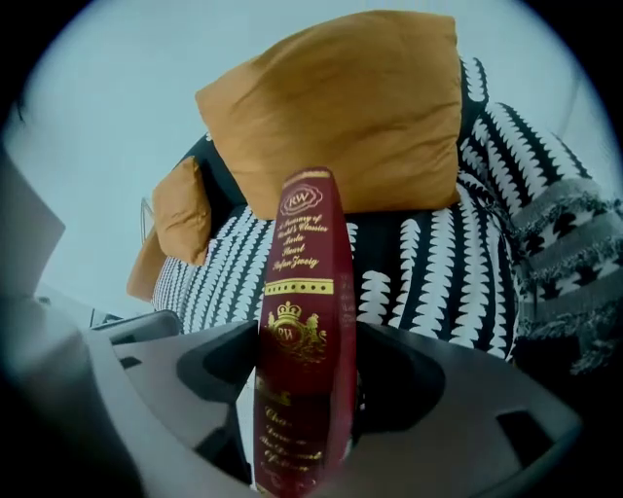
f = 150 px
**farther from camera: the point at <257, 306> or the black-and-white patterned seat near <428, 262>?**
The point at <257, 306>

